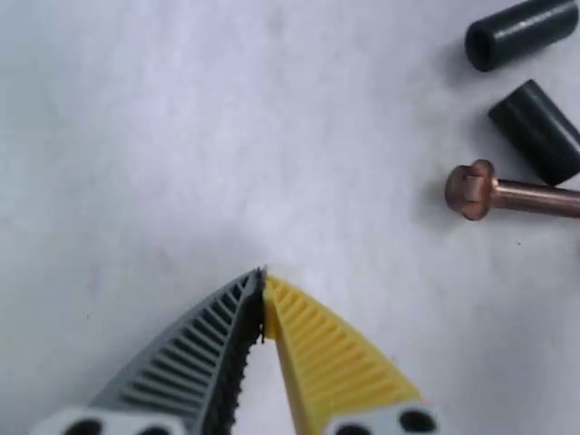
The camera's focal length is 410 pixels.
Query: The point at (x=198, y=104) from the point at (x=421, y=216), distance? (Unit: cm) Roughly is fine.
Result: Roughly 9 cm.
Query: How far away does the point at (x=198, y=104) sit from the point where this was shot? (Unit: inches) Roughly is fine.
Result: Roughly 6 in.
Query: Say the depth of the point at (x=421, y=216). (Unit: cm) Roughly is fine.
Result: Roughly 15 cm.
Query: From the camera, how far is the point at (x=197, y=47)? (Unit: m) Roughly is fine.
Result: Roughly 0.16 m.
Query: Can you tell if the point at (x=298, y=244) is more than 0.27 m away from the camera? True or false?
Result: False.
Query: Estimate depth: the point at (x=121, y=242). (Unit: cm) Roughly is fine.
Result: Roughly 14 cm.
